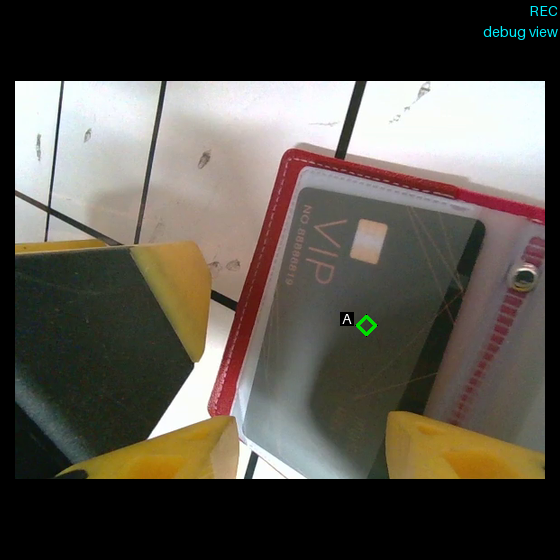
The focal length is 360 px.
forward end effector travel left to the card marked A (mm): 16
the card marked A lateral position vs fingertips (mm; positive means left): -15
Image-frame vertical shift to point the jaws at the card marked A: up
